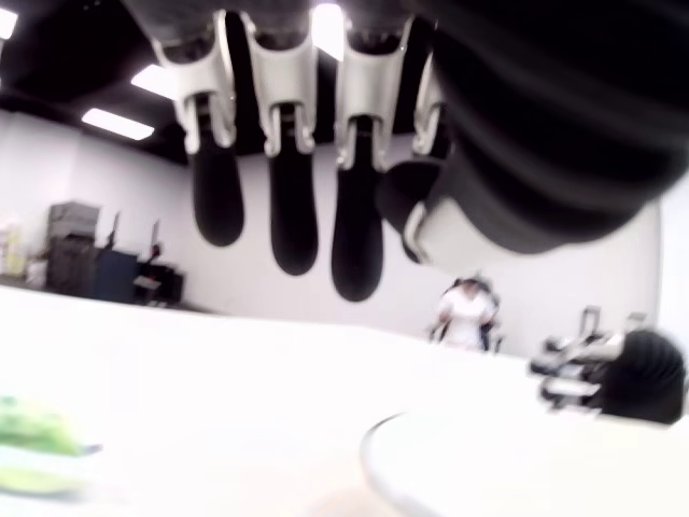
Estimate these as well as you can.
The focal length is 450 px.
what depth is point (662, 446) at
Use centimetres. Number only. 15.8
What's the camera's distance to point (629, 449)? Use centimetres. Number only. 16.7
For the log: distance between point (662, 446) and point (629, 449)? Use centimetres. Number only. 2.0
